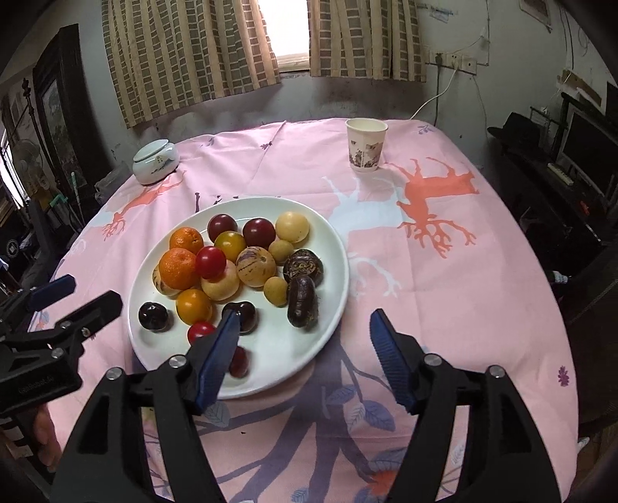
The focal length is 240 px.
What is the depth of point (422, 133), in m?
0.476
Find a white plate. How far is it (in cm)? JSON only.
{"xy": [280, 348], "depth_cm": 20.2}
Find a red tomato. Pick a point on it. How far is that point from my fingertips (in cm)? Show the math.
Where the fingertips would meet: at (307, 318), depth ≈ 12.9 cm
Red tomato: at (211, 260), depth ≈ 21.3 cm
Ahead = object depth - fingertip depth = 21.3 - 12.9 = 8.4 cm
Right of the fingertips ≈ -9.1 cm
Down from the fingertips ≈ -2.9 cm
Total distance = √(ahead² + right² + down²) = √(8.4² + (-9.1)² + (-2.9)²) = 12.7 cm
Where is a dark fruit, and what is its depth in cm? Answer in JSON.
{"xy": [153, 315], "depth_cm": 20.5}
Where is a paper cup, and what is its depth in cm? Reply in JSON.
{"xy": [365, 133], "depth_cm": 33.2}
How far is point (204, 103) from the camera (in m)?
0.951
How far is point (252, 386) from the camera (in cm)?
15.6
